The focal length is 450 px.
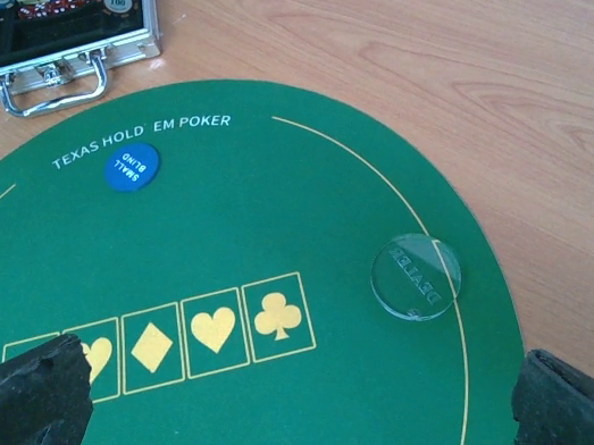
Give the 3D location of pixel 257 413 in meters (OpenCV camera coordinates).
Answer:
(-0.025, 0.122, 0.285)

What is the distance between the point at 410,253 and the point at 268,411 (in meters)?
0.140

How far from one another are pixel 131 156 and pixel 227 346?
0.189 metres

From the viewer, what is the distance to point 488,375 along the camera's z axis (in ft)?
0.908

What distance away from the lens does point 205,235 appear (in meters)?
0.345

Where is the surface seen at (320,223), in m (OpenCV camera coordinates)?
(0.018, 0.000, 0.337)

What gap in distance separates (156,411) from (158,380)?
0.019 m

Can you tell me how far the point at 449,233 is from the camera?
0.320 meters

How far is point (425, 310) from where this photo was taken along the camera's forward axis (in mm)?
292

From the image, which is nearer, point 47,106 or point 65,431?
point 65,431

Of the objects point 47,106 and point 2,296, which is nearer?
point 2,296

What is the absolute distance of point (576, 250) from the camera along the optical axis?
30.5cm

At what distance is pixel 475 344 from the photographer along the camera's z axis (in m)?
0.286

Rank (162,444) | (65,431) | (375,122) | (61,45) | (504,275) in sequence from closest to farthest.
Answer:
(65,431) < (162,444) < (504,275) < (375,122) < (61,45)

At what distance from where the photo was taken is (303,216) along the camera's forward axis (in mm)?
341

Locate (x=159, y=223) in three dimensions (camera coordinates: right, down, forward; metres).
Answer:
(-0.110, 0.000, 0.355)

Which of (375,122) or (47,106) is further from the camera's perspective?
(47,106)

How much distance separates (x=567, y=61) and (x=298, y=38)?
0.242 metres

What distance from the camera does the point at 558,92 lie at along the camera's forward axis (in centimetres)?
36.3

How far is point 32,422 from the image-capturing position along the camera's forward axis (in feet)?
0.258

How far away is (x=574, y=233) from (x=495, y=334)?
0.096m

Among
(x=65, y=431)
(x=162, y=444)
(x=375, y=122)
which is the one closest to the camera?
(x=65, y=431)

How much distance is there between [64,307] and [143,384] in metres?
0.091
